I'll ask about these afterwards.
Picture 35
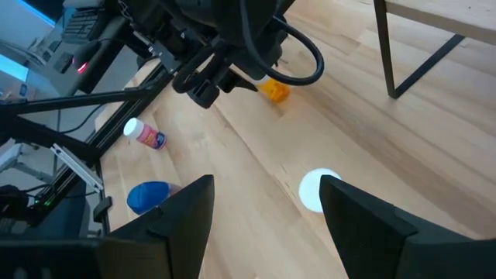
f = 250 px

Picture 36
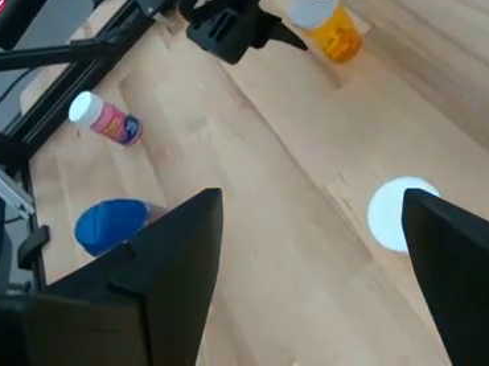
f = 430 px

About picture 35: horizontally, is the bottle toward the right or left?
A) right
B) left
B)
